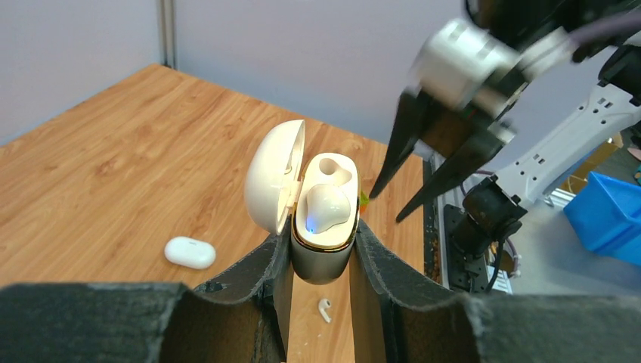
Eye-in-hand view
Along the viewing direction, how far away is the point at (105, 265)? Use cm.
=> 41.8 cm
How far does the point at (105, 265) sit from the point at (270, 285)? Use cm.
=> 44.4 cm
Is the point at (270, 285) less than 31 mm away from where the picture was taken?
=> Nope
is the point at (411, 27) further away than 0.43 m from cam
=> Yep
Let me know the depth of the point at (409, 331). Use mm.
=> 51 mm
